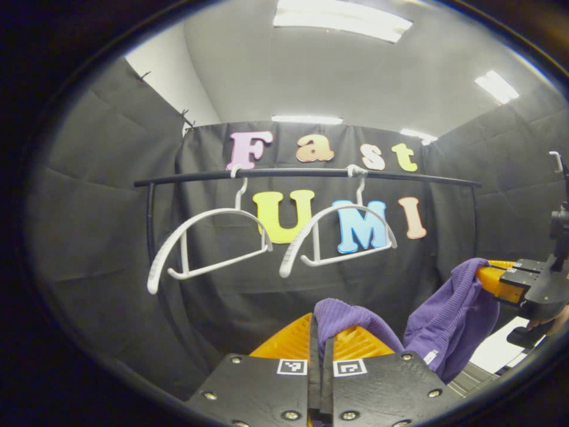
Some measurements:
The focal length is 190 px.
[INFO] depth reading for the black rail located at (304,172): 35 centimeters
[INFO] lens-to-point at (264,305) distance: 82 centimeters
